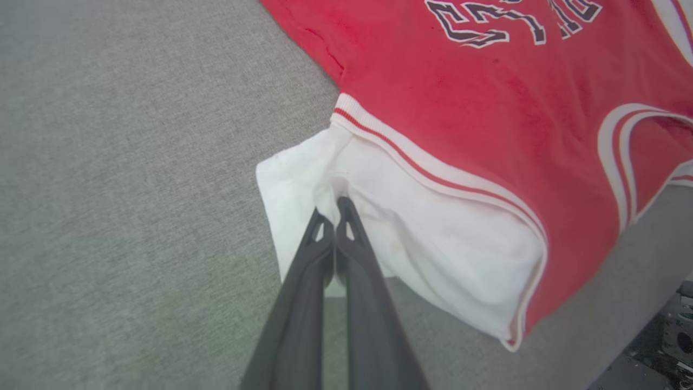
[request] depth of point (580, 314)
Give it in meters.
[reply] 0.134 m
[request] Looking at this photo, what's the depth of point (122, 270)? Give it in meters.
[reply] 0.117 m
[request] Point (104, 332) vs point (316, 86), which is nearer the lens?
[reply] point (104, 332)
